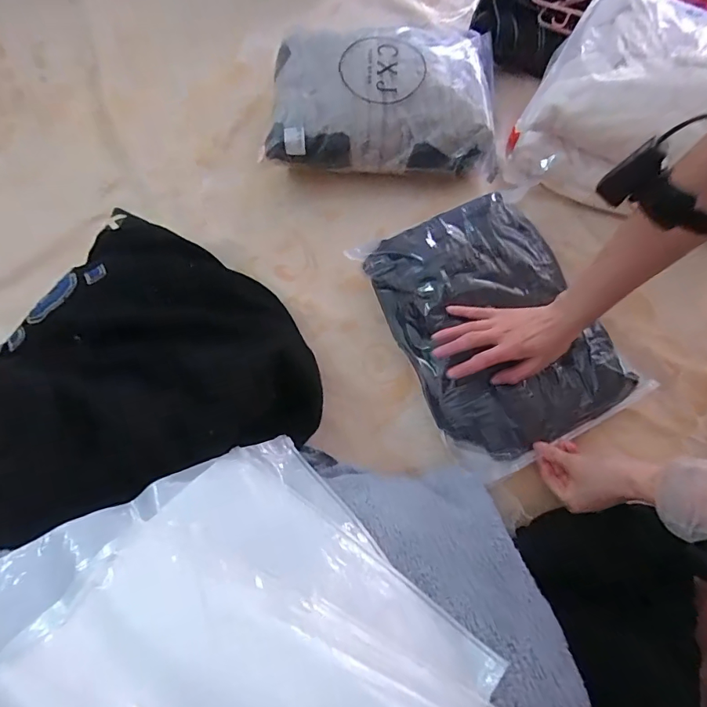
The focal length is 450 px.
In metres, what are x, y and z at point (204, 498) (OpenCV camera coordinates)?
(-0.147, 0.142, 0.442)

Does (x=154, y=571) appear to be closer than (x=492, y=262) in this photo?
Yes

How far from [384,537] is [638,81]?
68.1 centimetres

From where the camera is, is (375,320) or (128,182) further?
(128,182)

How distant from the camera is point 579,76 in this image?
636 millimetres

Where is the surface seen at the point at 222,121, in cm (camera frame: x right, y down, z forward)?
(-22.7, -40.4, 78.3)

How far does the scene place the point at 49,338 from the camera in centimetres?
56.0

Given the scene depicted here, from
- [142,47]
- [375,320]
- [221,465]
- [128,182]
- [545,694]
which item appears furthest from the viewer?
[142,47]

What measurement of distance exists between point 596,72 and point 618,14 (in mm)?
112

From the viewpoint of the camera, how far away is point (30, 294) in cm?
70.2

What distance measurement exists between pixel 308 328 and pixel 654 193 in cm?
44.6

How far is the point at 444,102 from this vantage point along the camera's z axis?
2.215 ft

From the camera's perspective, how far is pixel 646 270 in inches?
19.58

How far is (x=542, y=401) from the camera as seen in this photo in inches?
22.76

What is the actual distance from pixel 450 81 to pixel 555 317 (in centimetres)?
41.1

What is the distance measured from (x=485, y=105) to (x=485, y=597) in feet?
2.23

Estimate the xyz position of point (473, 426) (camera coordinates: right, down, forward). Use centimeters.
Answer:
(15.5, 9.3, 58.0)

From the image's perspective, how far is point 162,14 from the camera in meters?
1.13

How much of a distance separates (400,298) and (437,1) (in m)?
0.71

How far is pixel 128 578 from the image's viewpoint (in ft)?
1.22

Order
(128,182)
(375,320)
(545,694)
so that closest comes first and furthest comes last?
(545,694) < (375,320) < (128,182)

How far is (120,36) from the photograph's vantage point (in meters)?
1.07

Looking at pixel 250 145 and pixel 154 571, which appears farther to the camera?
pixel 250 145
